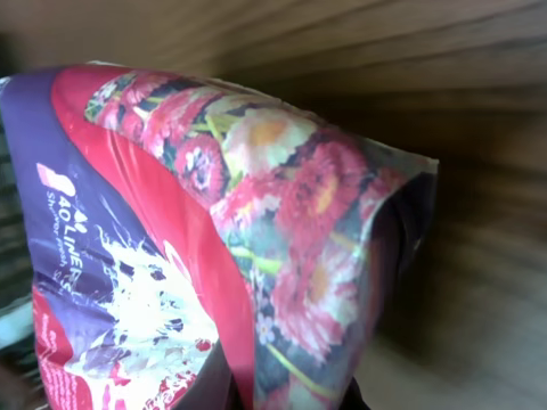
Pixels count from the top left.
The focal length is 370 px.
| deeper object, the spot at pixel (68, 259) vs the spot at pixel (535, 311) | the spot at pixel (68, 259) |
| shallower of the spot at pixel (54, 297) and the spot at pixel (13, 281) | the spot at pixel (54, 297) |
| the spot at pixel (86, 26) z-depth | 266 mm |
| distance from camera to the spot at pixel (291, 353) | 58 mm |
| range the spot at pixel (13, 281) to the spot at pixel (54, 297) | 412 mm |
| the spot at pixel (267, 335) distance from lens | 61 mm |
